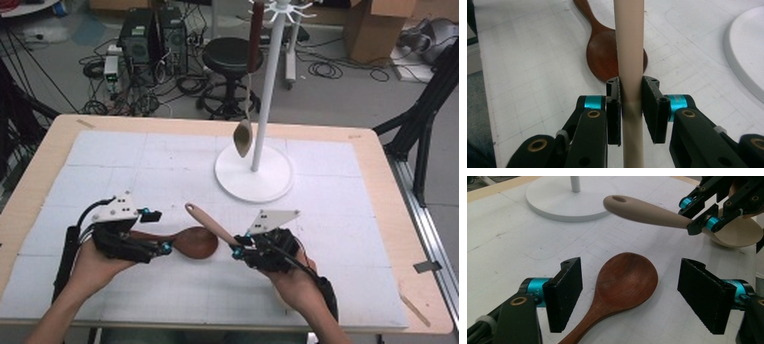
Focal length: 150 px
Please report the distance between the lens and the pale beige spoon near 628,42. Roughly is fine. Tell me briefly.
About 9 cm from the camera.
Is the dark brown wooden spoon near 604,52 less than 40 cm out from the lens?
Yes
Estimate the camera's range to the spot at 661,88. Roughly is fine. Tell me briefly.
That's 18 cm.
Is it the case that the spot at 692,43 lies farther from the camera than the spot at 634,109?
Yes
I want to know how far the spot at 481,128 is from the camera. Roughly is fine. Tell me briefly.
Roughly 25 cm.
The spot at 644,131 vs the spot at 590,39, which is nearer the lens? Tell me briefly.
The spot at 644,131, by the look of it.
